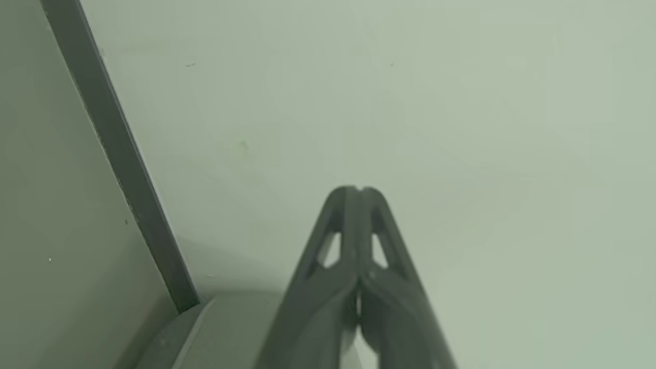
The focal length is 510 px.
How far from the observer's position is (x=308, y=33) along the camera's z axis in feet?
2.021

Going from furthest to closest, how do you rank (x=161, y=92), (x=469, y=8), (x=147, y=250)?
1. (x=147, y=250)
2. (x=161, y=92)
3. (x=469, y=8)

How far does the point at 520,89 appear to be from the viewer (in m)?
0.596

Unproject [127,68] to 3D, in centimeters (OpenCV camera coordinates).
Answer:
(-27.1, -15.8, 69.2)

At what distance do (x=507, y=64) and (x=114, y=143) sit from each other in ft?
1.859

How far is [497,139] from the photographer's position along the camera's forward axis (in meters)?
0.635

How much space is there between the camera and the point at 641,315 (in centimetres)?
71.9

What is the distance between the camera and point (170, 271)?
882 millimetres

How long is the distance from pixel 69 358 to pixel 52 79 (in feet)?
1.242

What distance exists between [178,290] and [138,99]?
36.5cm

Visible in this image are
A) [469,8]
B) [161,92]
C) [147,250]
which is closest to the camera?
[469,8]

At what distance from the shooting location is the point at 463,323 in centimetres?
80.7

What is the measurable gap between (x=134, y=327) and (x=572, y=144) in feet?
2.345

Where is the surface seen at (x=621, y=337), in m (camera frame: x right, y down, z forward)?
(0.458, 0.239, 0.747)

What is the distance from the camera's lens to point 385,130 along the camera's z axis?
2.173 ft

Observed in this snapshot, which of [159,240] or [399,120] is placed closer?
[399,120]

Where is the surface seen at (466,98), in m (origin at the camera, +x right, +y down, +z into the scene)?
(0.175, -0.107, 0.617)

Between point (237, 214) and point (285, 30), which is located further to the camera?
point (237, 214)

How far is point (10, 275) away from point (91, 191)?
0.173 m

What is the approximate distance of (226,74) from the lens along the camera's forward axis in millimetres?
668

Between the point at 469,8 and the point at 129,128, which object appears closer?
the point at 469,8

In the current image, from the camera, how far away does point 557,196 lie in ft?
2.152

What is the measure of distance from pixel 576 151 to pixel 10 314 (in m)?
0.720
